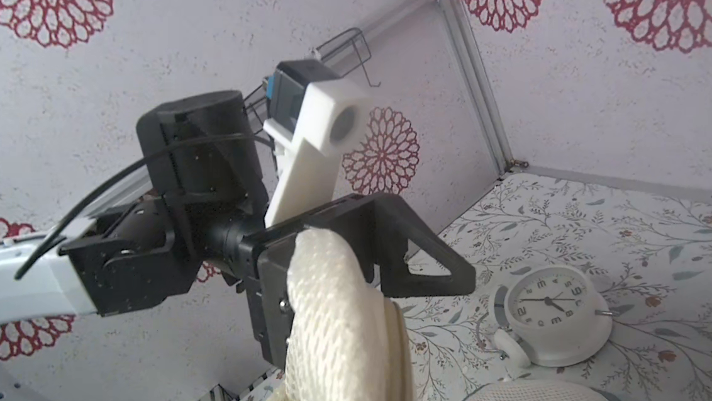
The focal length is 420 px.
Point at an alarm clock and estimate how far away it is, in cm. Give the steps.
Position in the image: (553, 320)
Opposite edges: (495, 344), (601, 295)
Apparent size = √((601 - 495)² + (344 - 295)²) = 117 px
Actual size ≈ 12.9 cm
Distance from the camera = focal length × actual size / apparent size = 420 × 12.9 / 117 = 46.3 cm
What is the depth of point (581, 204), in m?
0.683
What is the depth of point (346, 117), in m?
0.222
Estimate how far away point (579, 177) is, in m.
0.756
